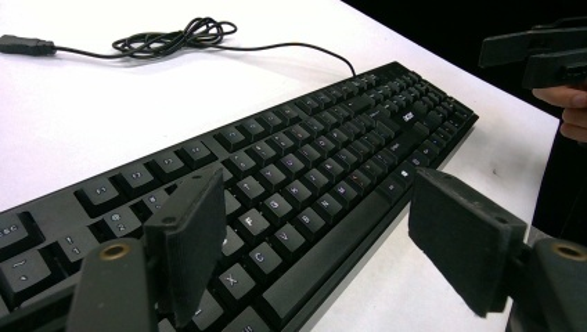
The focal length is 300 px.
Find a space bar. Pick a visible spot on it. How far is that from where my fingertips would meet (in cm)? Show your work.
Where the fingertips would meet: pixel (319, 186), depth ≈ 11.4 cm
Space bar: pixel (281, 300), depth ≈ 14.2 cm
Forward = object depth − fingertip depth = 14.2 − 11.4 = 2.8 cm
Right of the fingertips ≈ -1.5 cm
Down from the fingertips ≈ 5.6 cm
Total distance = √(forward² + right² + down²) = √(2.8² + (-1.5)² + 5.6²) = 6.4 cm
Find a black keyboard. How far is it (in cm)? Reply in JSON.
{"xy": [320, 157], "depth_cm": 21.8}
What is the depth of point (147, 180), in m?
0.16
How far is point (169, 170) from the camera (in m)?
0.17
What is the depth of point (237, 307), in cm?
13.6
